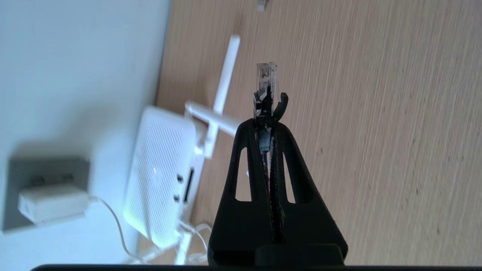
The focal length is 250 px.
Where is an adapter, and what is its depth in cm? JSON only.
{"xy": [50, 205], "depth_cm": 29.4}
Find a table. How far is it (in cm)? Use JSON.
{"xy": [377, 132], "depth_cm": 26.2}
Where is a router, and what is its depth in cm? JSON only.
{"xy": [160, 188], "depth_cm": 37.8}
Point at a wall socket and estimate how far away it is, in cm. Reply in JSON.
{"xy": [22, 173], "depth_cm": 29.7}
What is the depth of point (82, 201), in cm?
32.4
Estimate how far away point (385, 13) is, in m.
0.258
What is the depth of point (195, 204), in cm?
38.8
